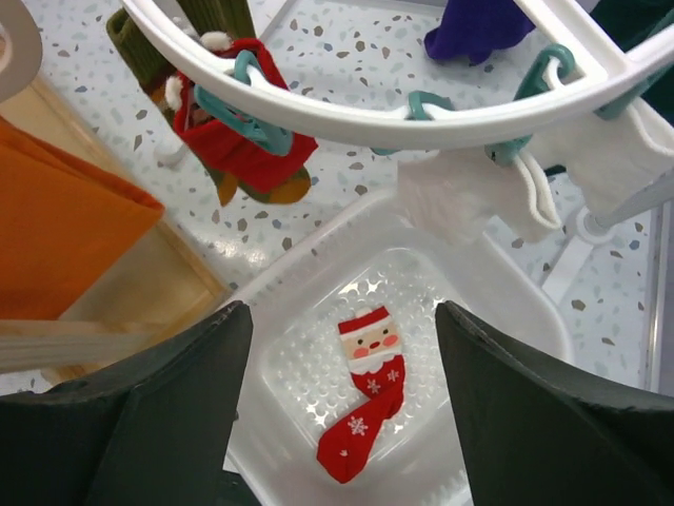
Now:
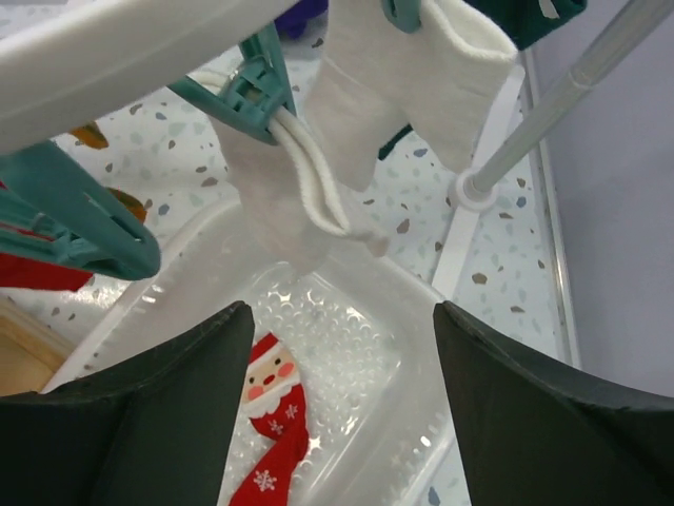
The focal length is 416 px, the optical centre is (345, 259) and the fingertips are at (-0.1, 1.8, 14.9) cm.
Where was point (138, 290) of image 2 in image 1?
[305, 245]
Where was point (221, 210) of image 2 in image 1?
[383, 196]
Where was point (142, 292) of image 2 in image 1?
[312, 246]
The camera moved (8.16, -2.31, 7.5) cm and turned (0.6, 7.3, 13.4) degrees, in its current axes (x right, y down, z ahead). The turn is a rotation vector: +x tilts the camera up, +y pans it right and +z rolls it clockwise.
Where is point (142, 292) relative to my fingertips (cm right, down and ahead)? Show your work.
Match in image 1: (312, 246)
Lens distortion: small
Without the rotation = (312, 246) rotated by (-0.6, -7.3, -13.4) degrees = (257, 265)
Disparity in x = 257 − 142 = 115 px
Pixels from centre = 257 − 345 = -88 px
Depth = (focal length × move right − pixels from centre × move ahead) / disparity = (416 × 8.16 − (-88) × 7.5) / 115 = (3394.56 − (-660)) / 115 = 4054.56 / 115 = 35.3 cm
Right of the camera = (x − centre x) × depth / focal length = (142 − 345) × 35.3 / 416 = -17.2 cm
Down from the camera = (y − centre y) × depth / focal length = (292 − 259) × 35.3 / 416 = 2.8 cm
Offset = (right, down, depth) − fingertips = (-17.2, 2.8, 35.3) − (-0.1, 1.8, 14.9) = (-17.1, 1.0, 20.4) cm
Between the fingers? no
